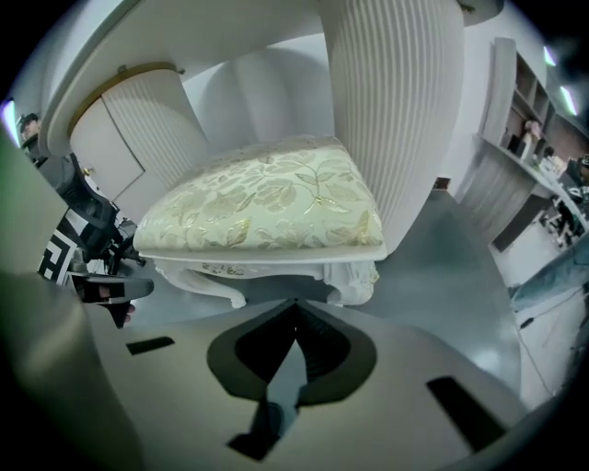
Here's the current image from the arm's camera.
(1) Camera distance of the surface at (263, 122) in inches? Format: JSON
Solution: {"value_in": 20.9}
(2) Measure how far the surface at (396, 212) and the surface at (201, 139) are from each other. (Unit: inches) Format: JSON
Solution: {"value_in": 23.3}
(3) Distance from the surface at (184, 303) to the surface at (382, 193) in inches? Format: JSON
Solution: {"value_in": 33.2}
(4) hey which is further back, the surface at (201, 139) or the surface at (257, 130)
Format: JSON
Solution: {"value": "surface at (257, 130)"}
(5) From where this photo was taken, how far away is the surface at (258, 133) in inches? Format: JSON
Solution: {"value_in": 22.6}
(6) Range to the surface at (382, 193) in inches? Format: JSON
Solution: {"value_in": 12.6}
(7) Say whether the surface at (396, 212) sits closer to the lens than the surface at (184, 303) does. Format: JSON
Solution: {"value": true}
